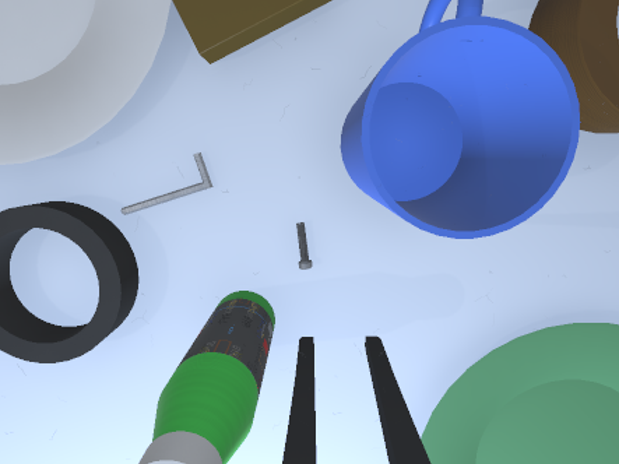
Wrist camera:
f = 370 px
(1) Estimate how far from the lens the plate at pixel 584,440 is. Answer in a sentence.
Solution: The depth of the plate at pixel 584,440 is 278 millimeters.
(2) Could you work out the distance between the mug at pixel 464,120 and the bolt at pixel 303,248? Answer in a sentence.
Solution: Between the mug at pixel 464,120 and the bolt at pixel 303,248, the distance is 131 millimeters.
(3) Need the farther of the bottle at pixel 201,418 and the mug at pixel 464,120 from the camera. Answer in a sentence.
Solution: Comparing the mug at pixel 464,120 and the bottle at pixel 201,418, the more distant object is the mug.
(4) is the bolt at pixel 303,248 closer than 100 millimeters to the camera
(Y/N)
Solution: N
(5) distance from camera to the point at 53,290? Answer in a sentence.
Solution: From the lens, the point at 53,290 is about 263 millimeters away.
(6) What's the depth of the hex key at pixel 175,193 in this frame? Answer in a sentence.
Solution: The z-distance from the camera to the hex key at pixel 175,193 is 244 millimeters.
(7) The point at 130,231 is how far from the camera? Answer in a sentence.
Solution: The estimated depth of the point at 130,231 from the camera is 254 millimeters.
